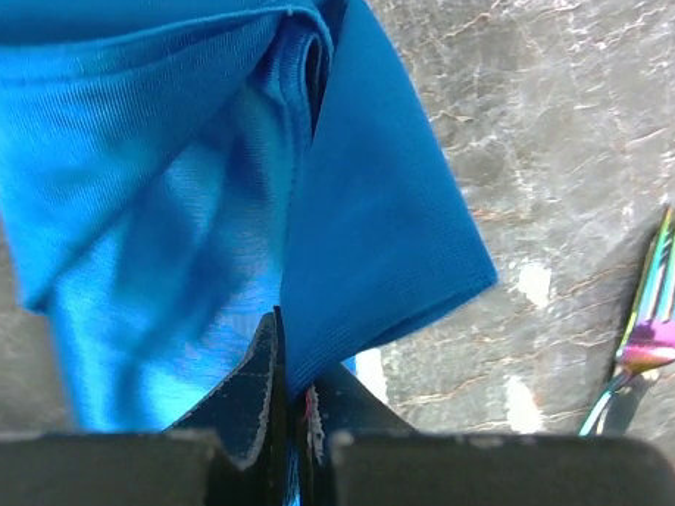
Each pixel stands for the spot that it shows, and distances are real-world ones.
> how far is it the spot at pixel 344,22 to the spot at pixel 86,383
Estimated: 12.9 centimetres.
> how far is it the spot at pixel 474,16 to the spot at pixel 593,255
Estimated: 9.5 centimetres.
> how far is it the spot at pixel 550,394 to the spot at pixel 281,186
Estimated: 14.8 centimetres.
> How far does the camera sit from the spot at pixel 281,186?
I'd say 15.4 centimetres.
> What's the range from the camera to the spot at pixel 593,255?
I'd say 19.8 centimetres.
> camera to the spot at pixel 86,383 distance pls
Estimated at 17.2 centimetres.
